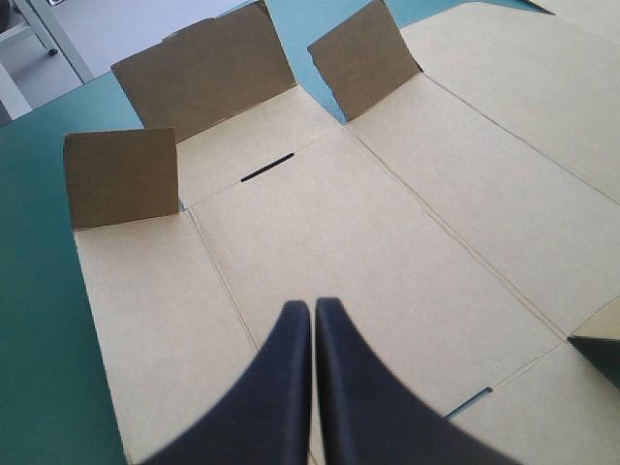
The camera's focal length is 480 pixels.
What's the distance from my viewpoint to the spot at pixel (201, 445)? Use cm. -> 6.2 centimetres
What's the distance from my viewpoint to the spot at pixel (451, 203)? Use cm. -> 40.9 centimetres
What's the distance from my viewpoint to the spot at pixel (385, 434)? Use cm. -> 6.4 centimetres
